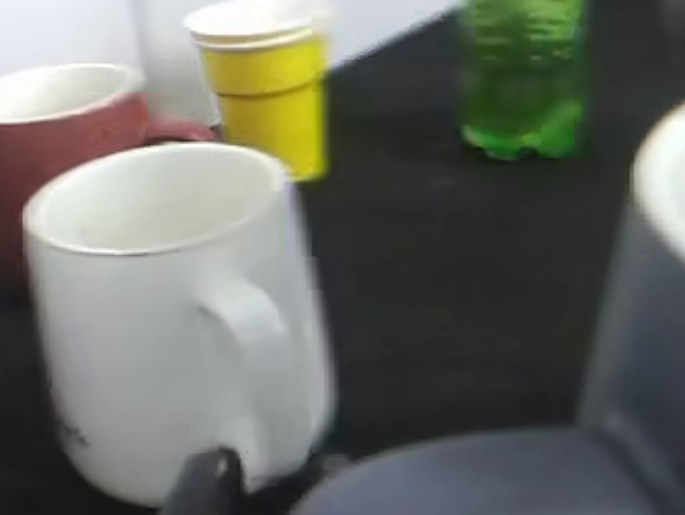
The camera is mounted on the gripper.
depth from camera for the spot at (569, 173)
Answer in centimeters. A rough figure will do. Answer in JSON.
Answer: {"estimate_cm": 49}
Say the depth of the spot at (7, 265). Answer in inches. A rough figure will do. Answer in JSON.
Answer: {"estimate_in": 17}
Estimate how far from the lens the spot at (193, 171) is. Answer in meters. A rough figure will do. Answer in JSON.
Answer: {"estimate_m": 0.33}
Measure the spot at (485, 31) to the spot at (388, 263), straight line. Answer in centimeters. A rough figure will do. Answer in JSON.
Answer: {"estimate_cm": 14}
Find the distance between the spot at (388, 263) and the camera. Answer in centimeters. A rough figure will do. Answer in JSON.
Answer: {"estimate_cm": 43}
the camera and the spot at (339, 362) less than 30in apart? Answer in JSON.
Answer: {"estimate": true}
